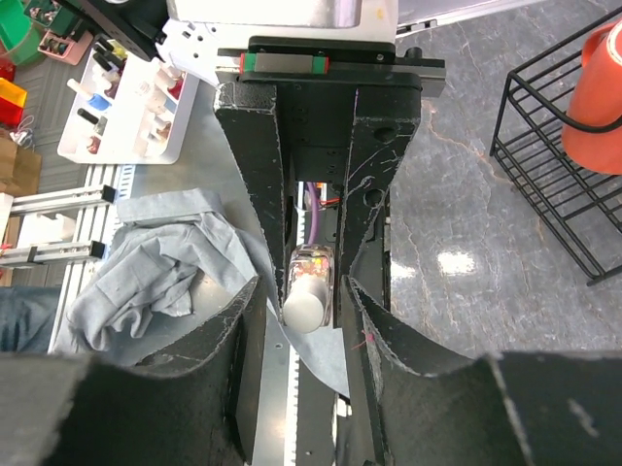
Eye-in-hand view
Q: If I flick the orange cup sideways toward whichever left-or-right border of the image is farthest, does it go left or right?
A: Left.
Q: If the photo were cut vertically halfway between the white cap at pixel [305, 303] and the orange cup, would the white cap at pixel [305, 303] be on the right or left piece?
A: Left.
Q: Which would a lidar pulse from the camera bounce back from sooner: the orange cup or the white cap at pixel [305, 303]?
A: The white cap.
